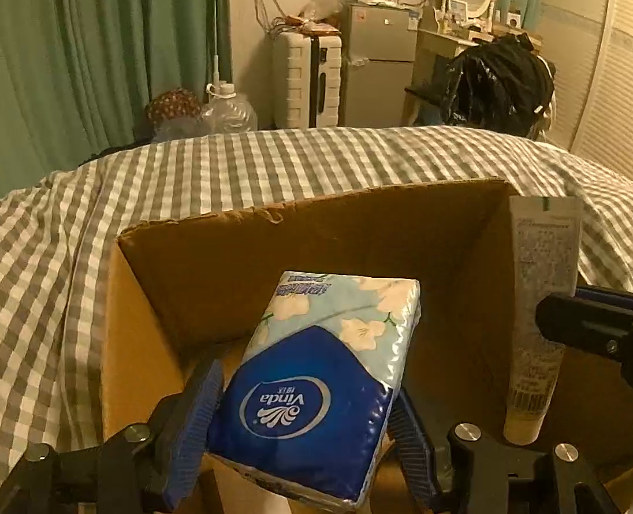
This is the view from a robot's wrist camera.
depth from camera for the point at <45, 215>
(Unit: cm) 24.2 cm.
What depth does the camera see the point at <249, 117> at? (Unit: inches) Roughly 58.1 in from the viewpoint.
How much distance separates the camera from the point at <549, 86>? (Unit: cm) 105.2 cm.
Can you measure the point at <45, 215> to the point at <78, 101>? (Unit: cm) My estimate is 190.4 cm.
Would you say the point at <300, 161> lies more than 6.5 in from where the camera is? Yes
